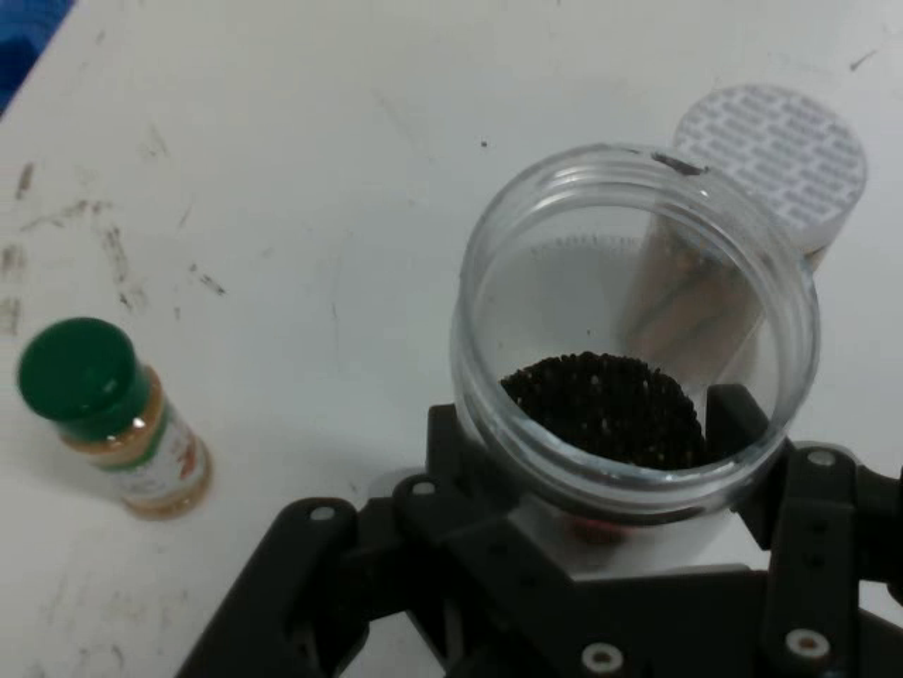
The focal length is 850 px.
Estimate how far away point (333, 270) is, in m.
0.41
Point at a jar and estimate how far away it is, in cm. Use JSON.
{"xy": [82, 377], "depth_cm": 27.0}
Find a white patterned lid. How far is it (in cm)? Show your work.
Pixel: (766, 134)
Opposite edges: (711, 94), (851, 210)
Size in pixels = √((851 - 711)² + (210 - 94)²) = 182 px
Physical size ≈ 6.2 cm
Depth = focal length × physical size / size in pixels = 850 × 6.2 / 182 = 29.0 cm
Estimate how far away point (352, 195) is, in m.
0.43
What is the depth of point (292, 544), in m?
0.13
